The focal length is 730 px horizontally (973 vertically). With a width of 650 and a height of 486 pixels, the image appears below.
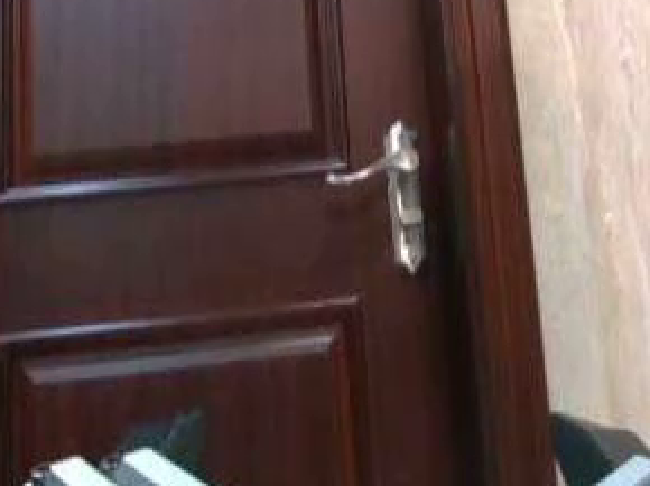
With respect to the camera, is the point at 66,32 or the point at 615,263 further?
the point at 66,32

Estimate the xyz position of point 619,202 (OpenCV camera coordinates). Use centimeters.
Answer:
(35.7, -3.7, 86.3)

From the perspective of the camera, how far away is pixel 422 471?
90.9cm

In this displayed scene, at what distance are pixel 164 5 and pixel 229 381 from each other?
38.5 cm

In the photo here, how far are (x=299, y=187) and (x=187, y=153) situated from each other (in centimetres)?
14.9

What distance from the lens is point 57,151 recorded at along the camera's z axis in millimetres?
932

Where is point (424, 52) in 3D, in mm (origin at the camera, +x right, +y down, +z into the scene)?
(135, -193, 961)

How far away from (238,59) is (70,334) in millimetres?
339

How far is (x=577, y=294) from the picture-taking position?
0.849 m

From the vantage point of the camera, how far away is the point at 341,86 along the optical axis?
0.964 metres

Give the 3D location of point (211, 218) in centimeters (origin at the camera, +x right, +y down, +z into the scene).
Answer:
(-14.3, -2.5, 93.3)

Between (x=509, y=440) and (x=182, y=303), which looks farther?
(x=182, y=303)

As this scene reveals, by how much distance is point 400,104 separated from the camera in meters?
0.961

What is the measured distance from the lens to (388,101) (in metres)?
0.962

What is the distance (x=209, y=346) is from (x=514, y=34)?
478mm

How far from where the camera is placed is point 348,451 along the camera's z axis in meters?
0.909

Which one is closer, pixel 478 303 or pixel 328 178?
pixel 478 303

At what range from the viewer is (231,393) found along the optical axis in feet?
2.983

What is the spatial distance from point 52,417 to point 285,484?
0.947ft

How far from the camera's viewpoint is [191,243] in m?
0.928

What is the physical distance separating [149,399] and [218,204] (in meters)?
0.200
